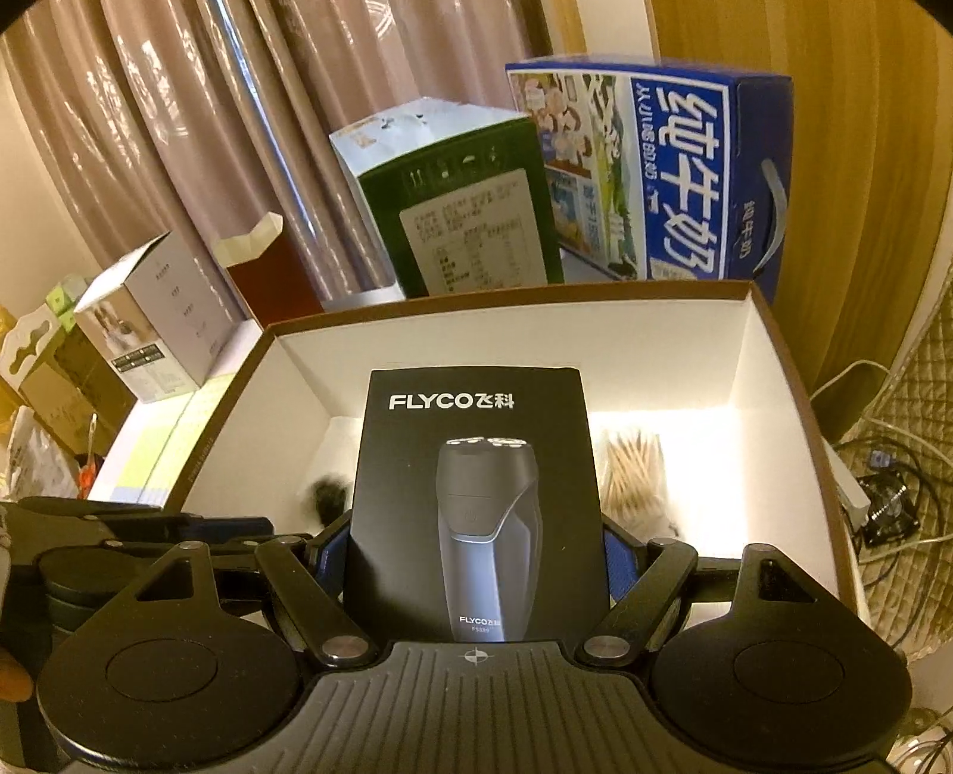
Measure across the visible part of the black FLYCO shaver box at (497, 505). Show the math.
Physical span ≈ 7.0 cm
Opposite edges: (353, 496), (599, 512)
Span in the image = √((599 − 353)² + (512 − 496)²) = 247 px
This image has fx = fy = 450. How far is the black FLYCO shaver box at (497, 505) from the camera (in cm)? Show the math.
Distance from the camera = focal length × physical span ÷ span in the image = 450 × 7.0 ÷ 247 = 12.8 cm
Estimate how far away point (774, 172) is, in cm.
23.4
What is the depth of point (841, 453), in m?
0.561
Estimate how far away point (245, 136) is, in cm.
101.6
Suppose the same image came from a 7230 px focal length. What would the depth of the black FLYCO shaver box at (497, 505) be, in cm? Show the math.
Distance from the camera = focal length × physical span ÷ span in the image = 7230 × 7.0 ÷ 247 = 204.9 cm
